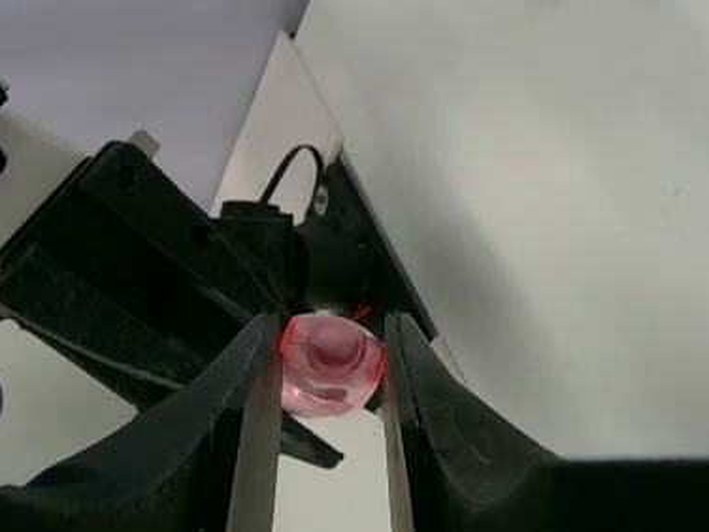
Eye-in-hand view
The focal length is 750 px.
- Distance of the spot at pixel (253, 419) from the lens in cm?
= 10.5
- Tell me: the spot at pixel (40, 408) or the spot at pixel (645, 185), which is nearer the camera?
= spot at pixel (645, 185)
- how far apart the spot at pixel (249, 502) and the spot at pixel (76, 180)
[cm]
= 17.4
